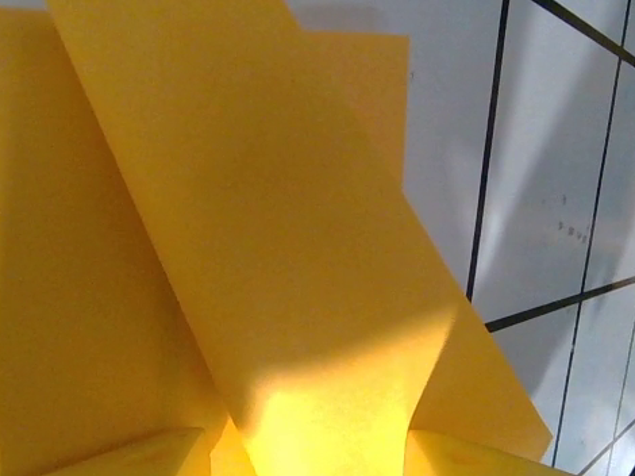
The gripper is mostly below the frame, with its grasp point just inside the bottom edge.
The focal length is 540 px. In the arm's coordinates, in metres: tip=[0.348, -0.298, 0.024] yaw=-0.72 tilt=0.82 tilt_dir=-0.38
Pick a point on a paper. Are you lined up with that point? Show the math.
Paper: at (272, 203)
Where the gripper would land if lowered straight down: (304, 454)
Gap right in the picture ≈ -0.010 m
Gap up in the picture ≈ 0.045 m
Picture right, in the arm's axes = (cos(yaw), sin(yaw)) = (cos(-0.72), sin(-0.72)) = (0.752, -0.659)
Picture up, in the arm's axes = (-sin(yaw), cos(yaw)) = (0.659, 0.752)
Move = gap right * picture right + gap up * picture up = -0.010 * (0.752, -0.659) + 0.045 * (0.659, 0.752) = (0.022, 0.040) m
Goal = tip + move = (0.348, -0.298) + (0.022, 0.040) = (0.370, -0.258) m
Distance to move = sqrt(0.022^2 + 0.040^2) = 0.046 m
Lined up (within 0.02 m)? 0.046 >= 0.02, so no
